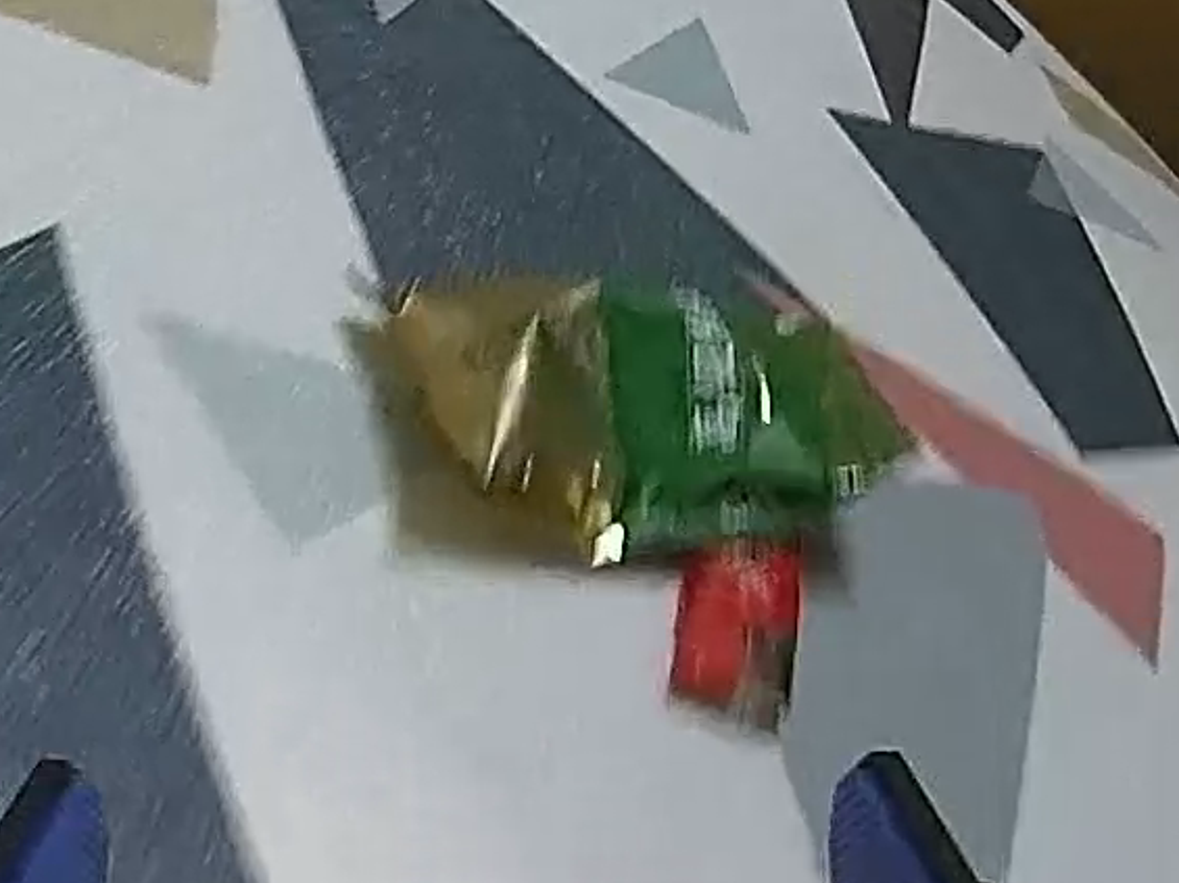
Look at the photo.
A grasp on the green-and-gold foil snack wrapper at (x=650, y=418) requires a jaw opening of about 5.2 cm.
Looking through the camera, the green-and-gold foil snack wrapper at (x=650, y=418) is about 23.7 cm away.
